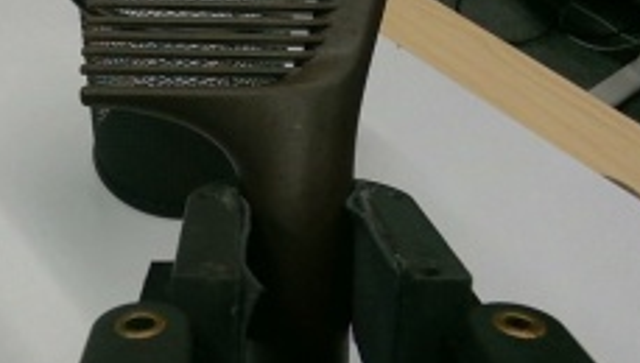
Give a pixel on the dark brown comb, and its distance along the optical axis in millimeters. Answer "none" if you can't see it.
=> x=269, y=57, 83 mm
